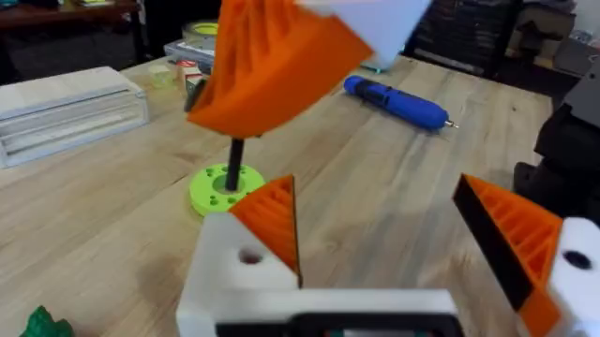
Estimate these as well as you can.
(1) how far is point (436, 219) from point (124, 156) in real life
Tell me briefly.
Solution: I'd say 405 mm.
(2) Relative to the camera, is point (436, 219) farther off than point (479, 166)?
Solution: No.
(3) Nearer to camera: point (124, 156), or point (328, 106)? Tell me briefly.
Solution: Point (124, 156), I think.
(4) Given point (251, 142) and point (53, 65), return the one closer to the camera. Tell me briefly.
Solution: Point (251, 142), I think.
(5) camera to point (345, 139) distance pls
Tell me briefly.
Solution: The depth is 544 mm.
